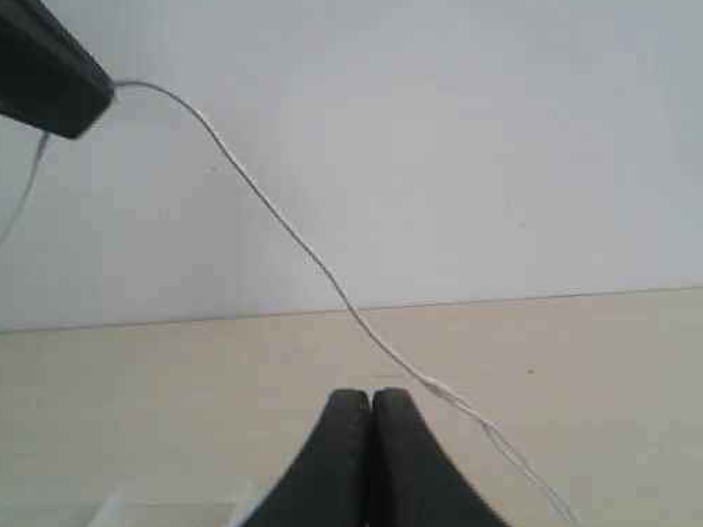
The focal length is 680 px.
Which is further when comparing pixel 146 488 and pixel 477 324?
pixel 477 324

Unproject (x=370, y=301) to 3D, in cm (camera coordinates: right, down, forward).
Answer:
(1.9, 3.9, 70.3)

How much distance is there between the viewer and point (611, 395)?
517 mm

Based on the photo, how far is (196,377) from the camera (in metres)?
0.620

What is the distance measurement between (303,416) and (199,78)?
0.314m

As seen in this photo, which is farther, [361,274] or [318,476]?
[361,274]

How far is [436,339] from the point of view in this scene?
24.74 inches

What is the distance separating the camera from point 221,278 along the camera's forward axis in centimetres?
71.2

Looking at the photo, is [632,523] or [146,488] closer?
[632,523]

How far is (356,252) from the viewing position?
2.232ft

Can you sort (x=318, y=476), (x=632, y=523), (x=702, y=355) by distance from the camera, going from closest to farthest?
(x=318, y=476), (x=632, y=523), (x=702, y=355)

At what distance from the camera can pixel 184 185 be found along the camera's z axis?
0.671m

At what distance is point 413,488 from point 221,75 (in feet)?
1.908

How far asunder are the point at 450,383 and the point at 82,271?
40.8 cm

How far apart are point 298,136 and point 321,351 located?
0.656 feet

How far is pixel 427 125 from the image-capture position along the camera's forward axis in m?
0.616

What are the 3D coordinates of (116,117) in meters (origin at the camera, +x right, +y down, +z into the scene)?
(-0.220, -0.137, 0.648)

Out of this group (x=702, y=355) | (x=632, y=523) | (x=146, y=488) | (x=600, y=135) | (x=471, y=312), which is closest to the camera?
(x=632, y=523)

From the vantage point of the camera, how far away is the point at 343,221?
0.667m

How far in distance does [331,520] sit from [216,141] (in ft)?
1.950

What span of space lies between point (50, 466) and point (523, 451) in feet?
1.133

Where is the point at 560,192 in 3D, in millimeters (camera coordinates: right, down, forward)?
(193, -66, 629)

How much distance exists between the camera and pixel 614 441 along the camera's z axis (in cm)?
46.7
